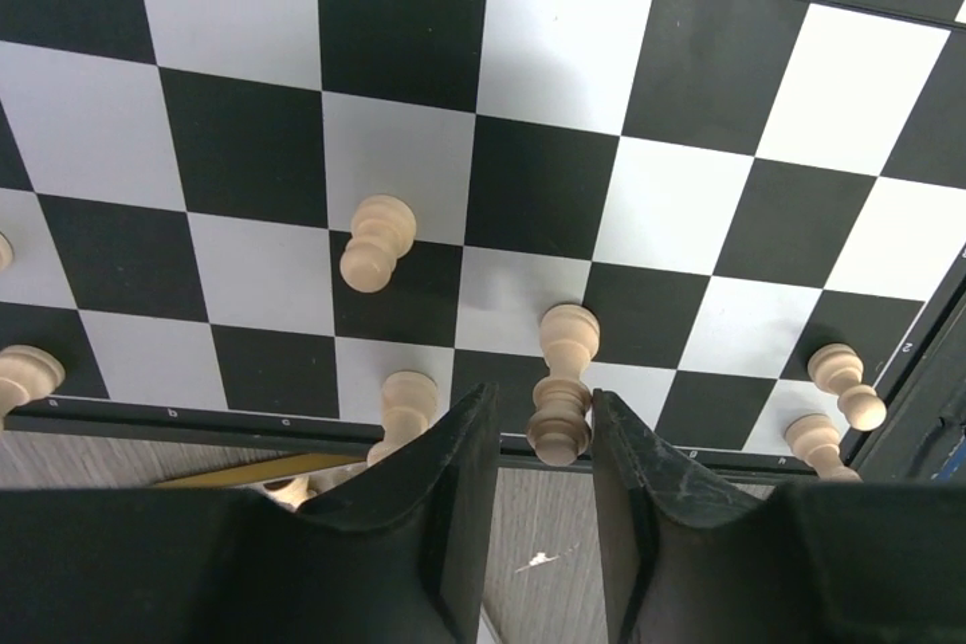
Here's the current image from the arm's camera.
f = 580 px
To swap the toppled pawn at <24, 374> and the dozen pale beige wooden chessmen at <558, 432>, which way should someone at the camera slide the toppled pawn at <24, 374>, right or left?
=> right
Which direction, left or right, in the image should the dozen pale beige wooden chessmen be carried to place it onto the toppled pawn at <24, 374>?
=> left
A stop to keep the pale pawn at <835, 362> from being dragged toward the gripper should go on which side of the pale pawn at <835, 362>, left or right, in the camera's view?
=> left
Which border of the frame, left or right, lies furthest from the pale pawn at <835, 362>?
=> left
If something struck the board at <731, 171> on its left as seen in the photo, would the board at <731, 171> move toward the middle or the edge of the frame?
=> the edge
